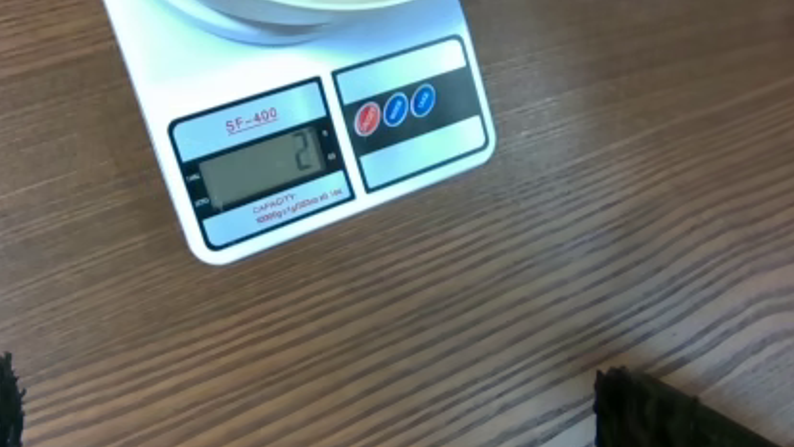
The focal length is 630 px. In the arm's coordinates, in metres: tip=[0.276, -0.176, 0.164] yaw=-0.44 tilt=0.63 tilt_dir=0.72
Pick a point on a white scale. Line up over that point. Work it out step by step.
White scale: pixel (303, 129)
Where the gripper would land: (204, 301)
Error right in the image ≈ 0.038 m
Error up in the image ≈ 0.073 m
Image right, in the arm's axes = (cos(yaw), sin(yaw)) = (cos(-0.44), sin(-0.44)) = (0.905, -0.426)
Image up, in the arm's axes = (-sin(yaw), cos(yaw)) = (0.426, 0.905)
Move = error right × image right + error up × image up = 0.038 × (0.905, -0.426) + 0.073 × (0.426, 0.905) = (0.065, 0.050) m
Goal = tip + move = (0.276, -0.176) + (0.065, 0.050) = (0.341, -0.126) m
Distance to move = √(0.065² + 0.050²) = 0.082 m
Lined up before the move (within 0.02 m)? 0.082 ≥ 0.02, so no
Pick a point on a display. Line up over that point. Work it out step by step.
Display: pixel (265, 165)
Where the gripper would land: (204, 301)
Error right in the image ≈ 0.022 m
Error up in the image ≈ 0.057 m
Image right, in the arm's axes = (cos(yaw), sin(yaw)) = (cos(-0.44), sin(-0.44)) = (0.905, -0.426)
Image up, in the arm's axes = (-sin(yaw), cos(yaw)) = (0.426, 0.905)
Move = error right × image right + error up × image up = 0.022 × (0.905, -0.426) + 0.057 × (0.426, 0.905) = (0.044, 0.042) m
Goal = tip + move = (0.276, -0.176) + (0.044, 0.042) = (0.320, -0.134) m
Distance to move = √(0.044² + 0.042²) = 0.061 m
Lined up before the move (within 0.02 m)? 0.061 ≥ 0.02, so no
